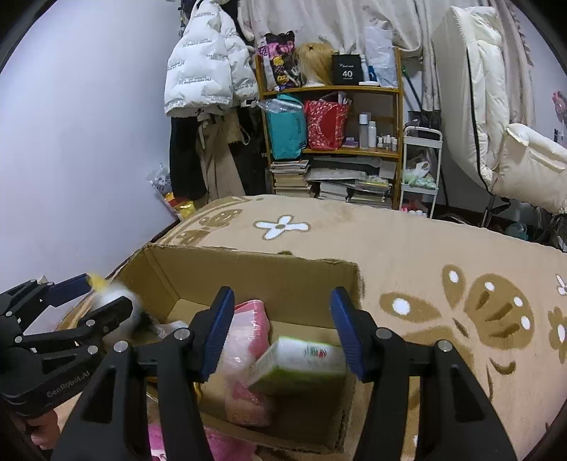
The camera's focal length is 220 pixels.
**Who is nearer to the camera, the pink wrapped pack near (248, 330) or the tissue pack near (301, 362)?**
the tissue pack

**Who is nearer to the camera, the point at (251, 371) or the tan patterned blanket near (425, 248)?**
the point at (251, 371)

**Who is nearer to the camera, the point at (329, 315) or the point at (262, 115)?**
the point at (329, 315)

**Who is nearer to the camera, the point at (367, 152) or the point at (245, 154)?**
the point at (367, 152)

